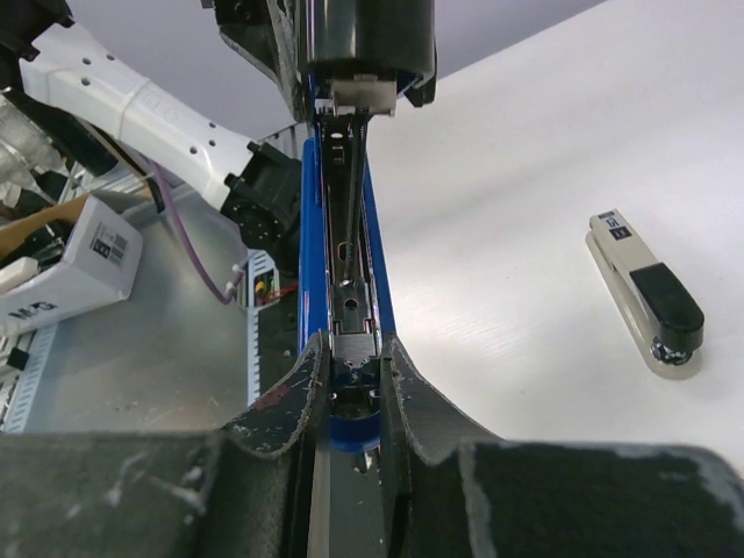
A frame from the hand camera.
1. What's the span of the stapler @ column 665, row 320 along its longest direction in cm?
About 14.8 centimetres
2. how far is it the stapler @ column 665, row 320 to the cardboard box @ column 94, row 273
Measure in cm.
About 64.6 centimetres
